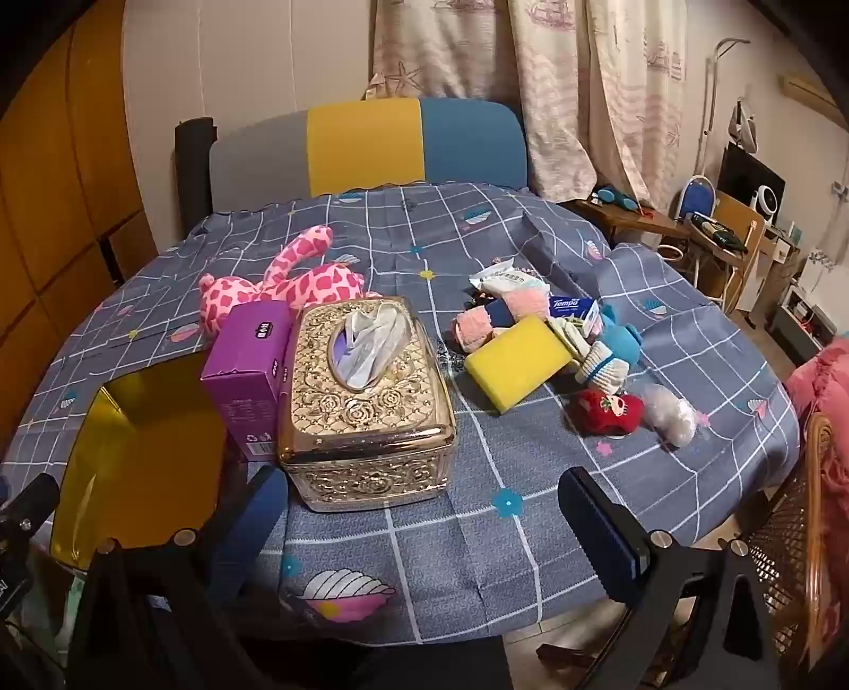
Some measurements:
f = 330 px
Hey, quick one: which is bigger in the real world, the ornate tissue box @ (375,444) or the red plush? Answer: ornate tissue box
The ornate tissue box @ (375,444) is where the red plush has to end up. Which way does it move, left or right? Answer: left
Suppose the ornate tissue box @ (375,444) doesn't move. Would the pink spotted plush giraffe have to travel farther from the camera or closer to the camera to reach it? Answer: closer
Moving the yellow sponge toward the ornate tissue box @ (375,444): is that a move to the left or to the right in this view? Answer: left
